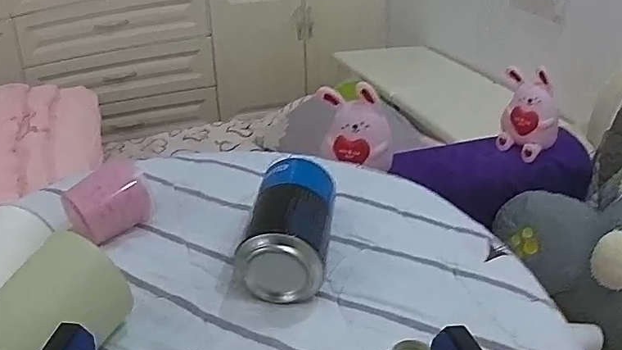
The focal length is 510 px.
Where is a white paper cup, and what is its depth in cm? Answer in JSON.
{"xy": [12, 235], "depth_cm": 34.8}
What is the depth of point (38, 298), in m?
0.28
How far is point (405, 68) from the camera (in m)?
1.62
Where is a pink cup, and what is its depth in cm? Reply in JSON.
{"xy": [112, 198], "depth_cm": 41.9}
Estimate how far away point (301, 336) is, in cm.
32.9
